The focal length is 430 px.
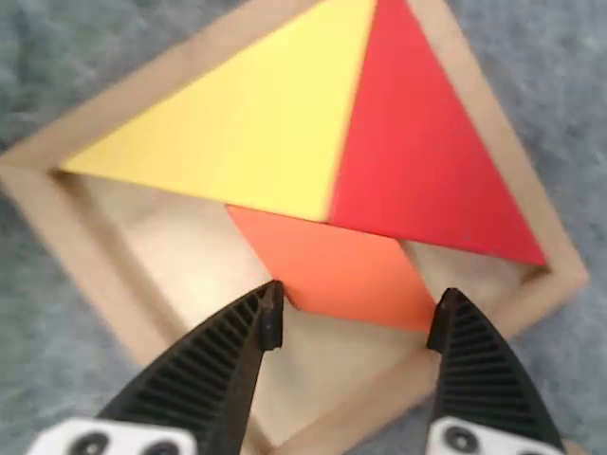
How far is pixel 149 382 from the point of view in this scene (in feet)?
0.28

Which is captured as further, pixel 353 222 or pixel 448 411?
pixel 353 222

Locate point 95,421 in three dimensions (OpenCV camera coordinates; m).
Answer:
(-0.035, 0.034, 0.074)

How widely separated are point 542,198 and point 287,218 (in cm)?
7.5

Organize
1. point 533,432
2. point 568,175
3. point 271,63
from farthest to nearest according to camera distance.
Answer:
point 568,175 > point 271,63 > point 533,432

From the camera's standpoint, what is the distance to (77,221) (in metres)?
0.12

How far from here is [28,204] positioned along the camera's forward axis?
0.11 meters

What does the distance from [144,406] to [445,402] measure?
0.06 meters

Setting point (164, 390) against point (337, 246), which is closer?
point (164, 390)

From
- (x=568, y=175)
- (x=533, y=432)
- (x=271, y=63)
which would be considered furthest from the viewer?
(x=568, y=175)

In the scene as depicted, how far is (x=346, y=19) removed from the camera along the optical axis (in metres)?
0.12

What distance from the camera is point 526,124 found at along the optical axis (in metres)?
0.13

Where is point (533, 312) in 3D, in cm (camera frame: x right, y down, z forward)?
(7.1, 2.7, 13.0)

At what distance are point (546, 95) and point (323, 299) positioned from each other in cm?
9.2

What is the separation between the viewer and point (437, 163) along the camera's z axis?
0.12 metres

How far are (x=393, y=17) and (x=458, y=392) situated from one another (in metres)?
0.09

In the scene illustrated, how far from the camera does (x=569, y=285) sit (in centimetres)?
13.1

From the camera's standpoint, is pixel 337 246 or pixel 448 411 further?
pixel 337 246

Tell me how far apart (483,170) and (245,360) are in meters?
0.08

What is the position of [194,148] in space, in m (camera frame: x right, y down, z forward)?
(-0.028, -0.020, 0.116)

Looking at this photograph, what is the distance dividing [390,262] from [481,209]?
0.098 feet

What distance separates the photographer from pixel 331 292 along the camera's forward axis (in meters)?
0.12

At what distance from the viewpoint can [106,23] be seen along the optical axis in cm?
11.6
